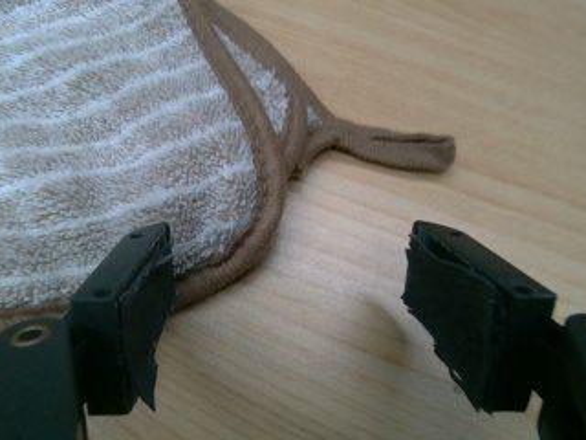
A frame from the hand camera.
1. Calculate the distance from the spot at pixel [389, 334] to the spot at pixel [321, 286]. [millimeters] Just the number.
22
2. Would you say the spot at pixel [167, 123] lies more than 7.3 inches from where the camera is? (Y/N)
N
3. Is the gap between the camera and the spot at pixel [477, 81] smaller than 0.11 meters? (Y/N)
N
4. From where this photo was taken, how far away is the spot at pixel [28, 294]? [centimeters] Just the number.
8.2
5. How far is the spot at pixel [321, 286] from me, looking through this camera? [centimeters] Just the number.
11.5
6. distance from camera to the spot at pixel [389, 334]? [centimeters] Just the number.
11.0
